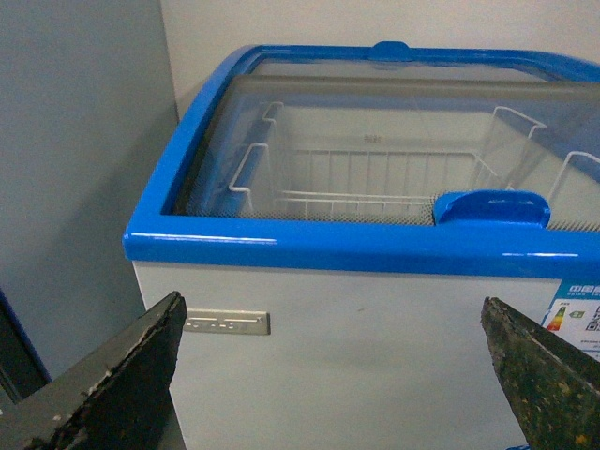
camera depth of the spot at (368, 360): 30.6 cm
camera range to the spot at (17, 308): 43.4 cm
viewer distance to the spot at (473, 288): 26.6 cm
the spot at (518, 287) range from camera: 26.4 cm
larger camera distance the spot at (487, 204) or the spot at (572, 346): the spot at (487, 204)
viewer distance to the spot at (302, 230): 25.7 cm
